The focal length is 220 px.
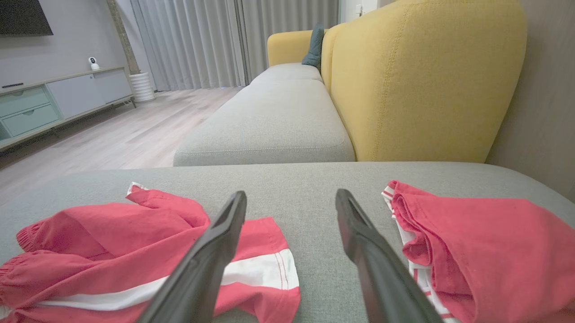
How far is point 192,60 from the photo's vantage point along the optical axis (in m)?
3.52

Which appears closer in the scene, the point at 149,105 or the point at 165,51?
the point at 149,105

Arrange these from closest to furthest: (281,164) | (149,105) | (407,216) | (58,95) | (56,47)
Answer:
(407,216) < (281,164) < (58,95) < (56,47) < (149,105)

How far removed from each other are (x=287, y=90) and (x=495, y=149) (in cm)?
89.6

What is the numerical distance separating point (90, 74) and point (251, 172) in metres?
2.82

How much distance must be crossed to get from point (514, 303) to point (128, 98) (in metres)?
3.53

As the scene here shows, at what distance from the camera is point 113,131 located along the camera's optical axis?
203.4 centimetres

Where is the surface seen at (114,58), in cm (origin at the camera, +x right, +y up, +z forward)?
(-230.1, 161.5, 284.6)

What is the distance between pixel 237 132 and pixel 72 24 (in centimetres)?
311.0

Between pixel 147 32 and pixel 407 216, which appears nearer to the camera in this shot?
pixel 407 216

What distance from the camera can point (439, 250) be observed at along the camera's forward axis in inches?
7.71

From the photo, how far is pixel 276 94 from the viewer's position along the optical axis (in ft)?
3.54

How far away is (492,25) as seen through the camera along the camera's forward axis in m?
0.40

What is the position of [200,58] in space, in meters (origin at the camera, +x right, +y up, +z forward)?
(-1.391, 1.937, 3.493)

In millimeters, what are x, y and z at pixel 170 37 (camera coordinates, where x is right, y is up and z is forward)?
(-1820, 2219, 3360)

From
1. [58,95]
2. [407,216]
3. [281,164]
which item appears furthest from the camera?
[58,95]

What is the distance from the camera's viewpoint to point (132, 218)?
246mm

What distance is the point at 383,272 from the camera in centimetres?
6.5

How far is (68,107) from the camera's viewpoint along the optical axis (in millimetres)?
1976

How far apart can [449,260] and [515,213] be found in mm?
123

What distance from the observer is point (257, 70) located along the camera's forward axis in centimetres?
354.2

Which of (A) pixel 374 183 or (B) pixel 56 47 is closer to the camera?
(A) pixel 374 183
